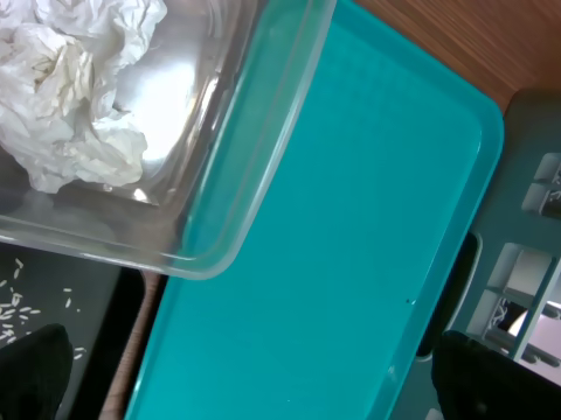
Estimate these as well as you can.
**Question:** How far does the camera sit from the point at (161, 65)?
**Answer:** Around 247 mm.

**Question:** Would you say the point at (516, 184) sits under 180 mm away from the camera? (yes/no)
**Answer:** No.

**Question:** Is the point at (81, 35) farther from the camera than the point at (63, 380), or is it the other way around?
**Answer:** The point at (81, 35).

